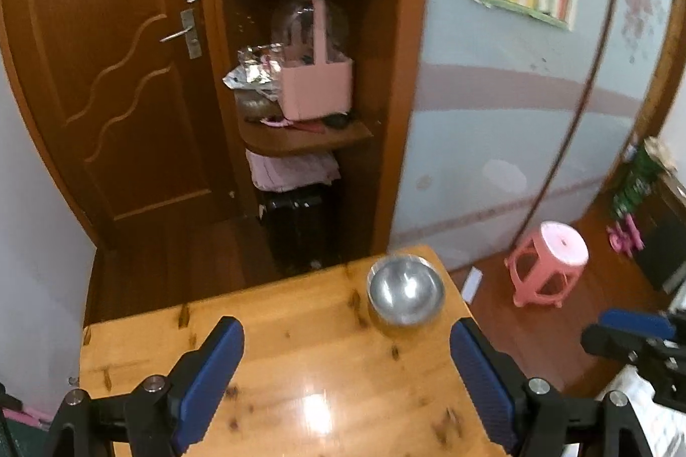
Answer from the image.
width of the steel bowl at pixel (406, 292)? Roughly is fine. approx. 4 inches
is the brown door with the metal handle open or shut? Shut
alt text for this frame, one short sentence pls Robot grippers reach over a wooden table holding a shiny metal bowl in a home interior.
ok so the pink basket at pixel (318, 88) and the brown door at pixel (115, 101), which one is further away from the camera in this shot the brown door
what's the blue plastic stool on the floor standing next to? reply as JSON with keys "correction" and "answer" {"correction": "the stool is pink, not blue", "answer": "the pale blue striped panels"}
